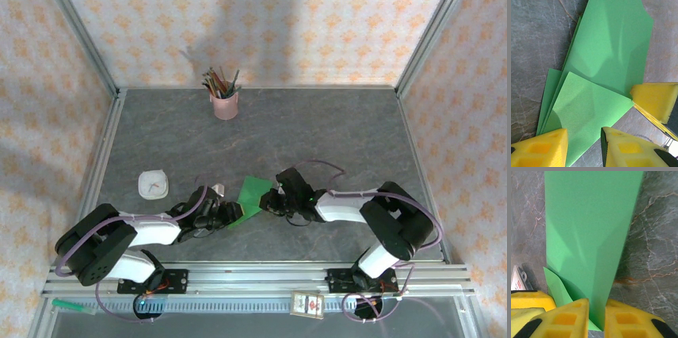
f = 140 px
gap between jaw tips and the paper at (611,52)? Measured at the fingertips, my distance to the paper at (611,52) is 0.070 metres.
